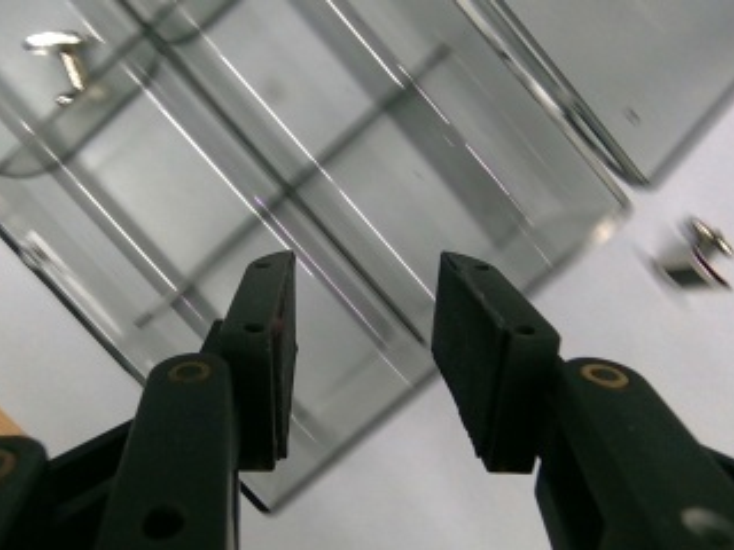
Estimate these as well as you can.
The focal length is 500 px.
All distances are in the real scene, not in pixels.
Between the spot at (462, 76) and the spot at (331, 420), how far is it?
4.9 in

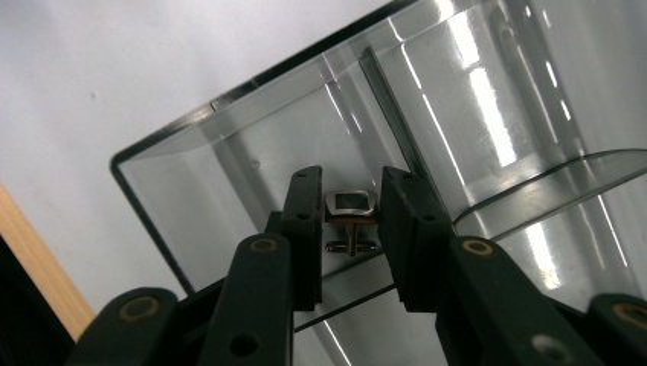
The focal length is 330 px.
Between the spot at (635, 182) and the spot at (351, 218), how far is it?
3.9 in

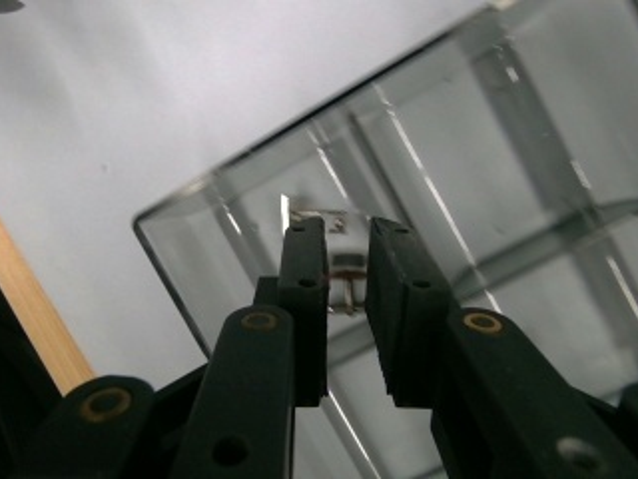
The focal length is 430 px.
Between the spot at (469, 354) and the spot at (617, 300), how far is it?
4.2 in

